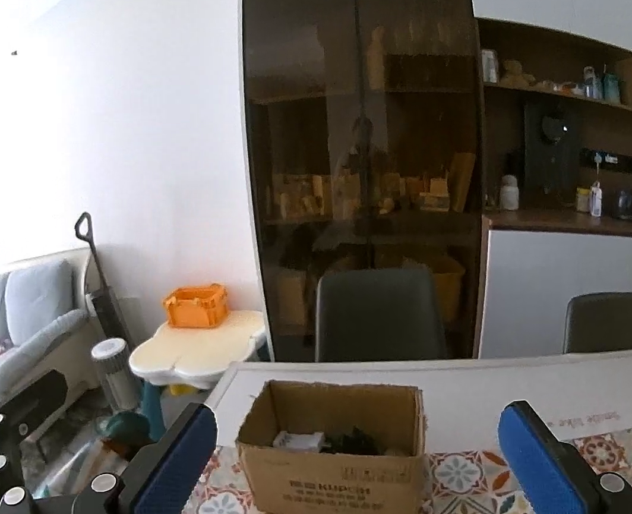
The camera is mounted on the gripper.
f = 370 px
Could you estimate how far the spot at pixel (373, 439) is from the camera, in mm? 521 mm
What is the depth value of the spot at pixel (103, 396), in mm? 1909 mm
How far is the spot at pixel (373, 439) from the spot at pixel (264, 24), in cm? 136.6 cm
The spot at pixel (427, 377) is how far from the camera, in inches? 29.4 in
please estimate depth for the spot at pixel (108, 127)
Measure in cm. 176.7 cm
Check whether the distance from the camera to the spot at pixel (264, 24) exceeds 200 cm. no
